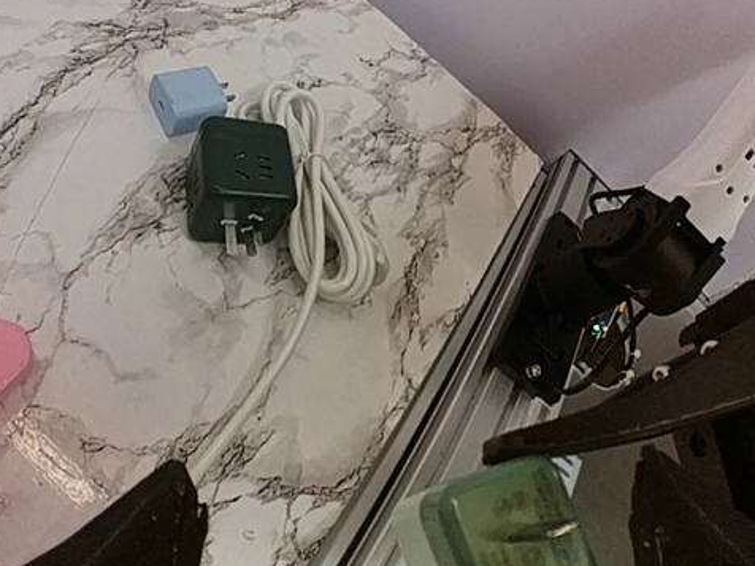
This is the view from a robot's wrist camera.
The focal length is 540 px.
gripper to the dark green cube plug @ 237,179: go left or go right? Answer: Left
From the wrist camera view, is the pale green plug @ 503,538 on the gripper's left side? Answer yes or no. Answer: No
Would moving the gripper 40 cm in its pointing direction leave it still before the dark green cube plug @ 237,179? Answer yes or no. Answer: No
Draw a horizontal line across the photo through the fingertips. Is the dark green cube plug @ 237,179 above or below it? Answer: Above
